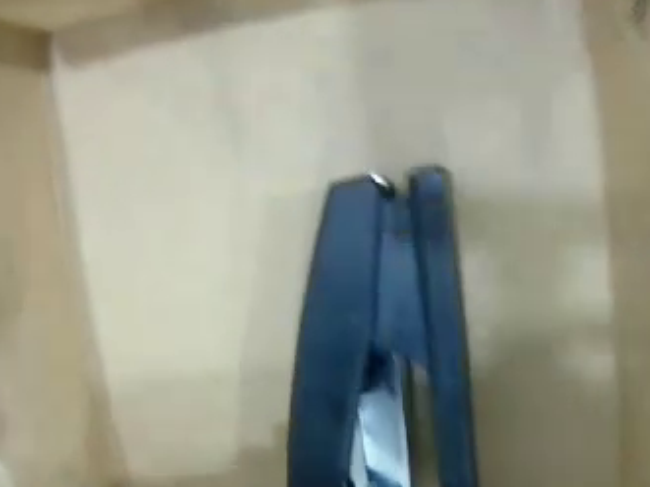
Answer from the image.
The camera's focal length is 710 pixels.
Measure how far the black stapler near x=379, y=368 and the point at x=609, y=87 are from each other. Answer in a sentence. I'd say 0.108 meters.
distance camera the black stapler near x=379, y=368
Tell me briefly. 0.211 meters.
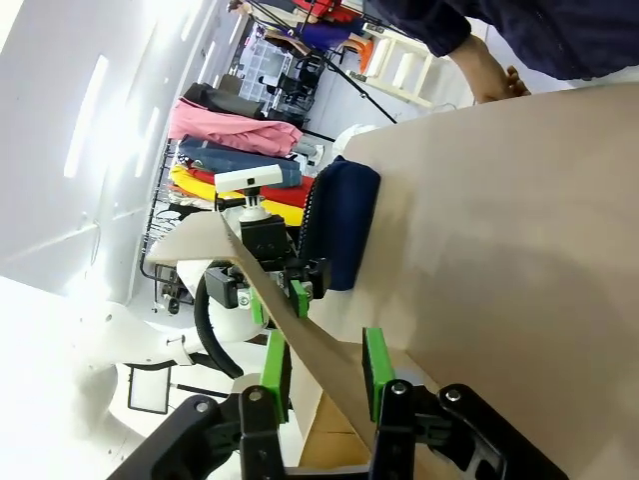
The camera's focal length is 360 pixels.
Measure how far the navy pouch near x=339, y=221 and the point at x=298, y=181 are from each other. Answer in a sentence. I'd say 1.264 meters.
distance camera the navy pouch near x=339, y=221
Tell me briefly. 0.560 meters.
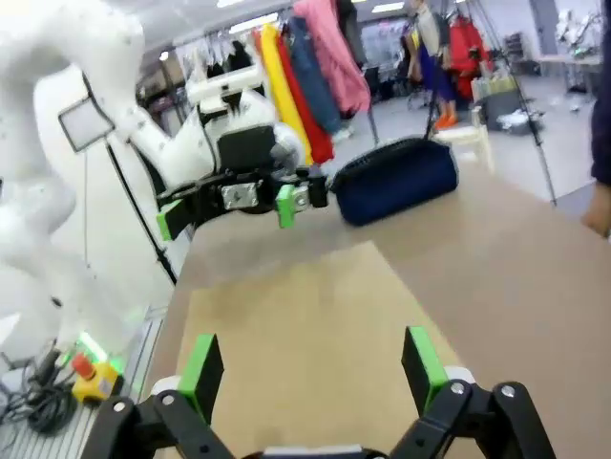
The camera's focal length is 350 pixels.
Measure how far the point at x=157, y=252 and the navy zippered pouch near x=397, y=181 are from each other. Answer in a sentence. I'd say 0.720 meters.
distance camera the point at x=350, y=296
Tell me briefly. 0.266 meters.
